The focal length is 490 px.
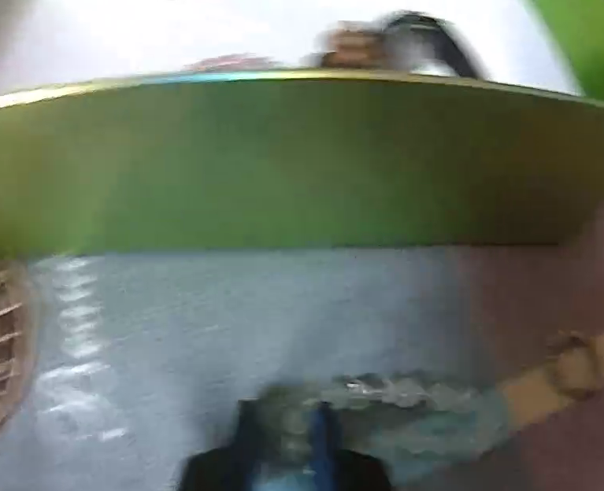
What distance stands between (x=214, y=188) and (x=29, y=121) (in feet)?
0.151

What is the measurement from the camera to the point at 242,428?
0.344ft

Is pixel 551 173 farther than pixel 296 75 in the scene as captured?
Yes

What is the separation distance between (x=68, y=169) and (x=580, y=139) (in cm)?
11.9

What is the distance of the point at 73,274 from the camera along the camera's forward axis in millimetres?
136

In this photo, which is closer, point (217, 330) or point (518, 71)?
point (217, 330)

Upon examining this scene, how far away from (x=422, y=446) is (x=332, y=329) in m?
0.042

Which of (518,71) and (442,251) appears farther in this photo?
(518,71)

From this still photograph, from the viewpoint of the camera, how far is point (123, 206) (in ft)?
0.381

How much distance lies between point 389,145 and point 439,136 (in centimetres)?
1.1

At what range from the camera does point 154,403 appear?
121 millimetres

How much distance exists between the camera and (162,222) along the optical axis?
12.5cm

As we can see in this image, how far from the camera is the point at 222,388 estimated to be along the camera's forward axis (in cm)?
12.5

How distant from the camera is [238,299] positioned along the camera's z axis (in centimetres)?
13.7

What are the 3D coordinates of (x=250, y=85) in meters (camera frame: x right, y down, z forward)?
(-0.009, -0.029, 0.084)

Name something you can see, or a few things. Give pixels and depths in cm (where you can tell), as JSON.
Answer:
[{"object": "box", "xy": [202, 171], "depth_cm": 10.6}, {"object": "clear bead bracelet", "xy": [383, 395]}]

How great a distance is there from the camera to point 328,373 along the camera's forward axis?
12.9 centimetres

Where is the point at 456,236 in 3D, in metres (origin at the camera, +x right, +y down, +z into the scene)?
(0.047, -0.003, 0.144)
